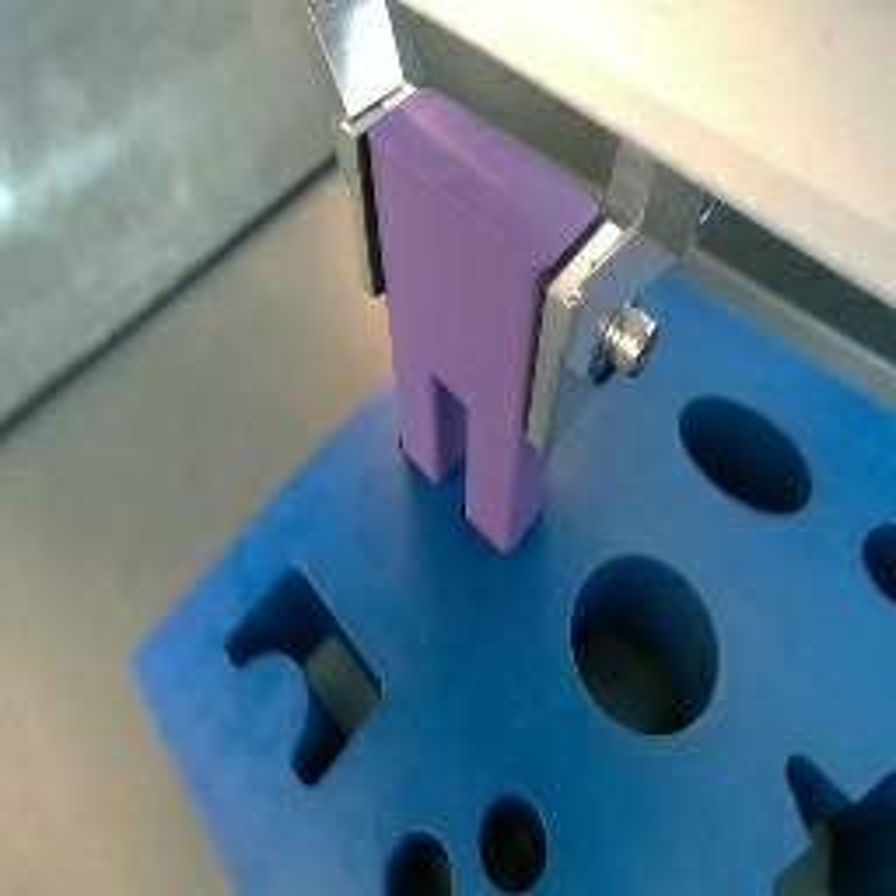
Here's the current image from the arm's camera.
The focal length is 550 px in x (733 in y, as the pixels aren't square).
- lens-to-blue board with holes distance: 21.4 cm.
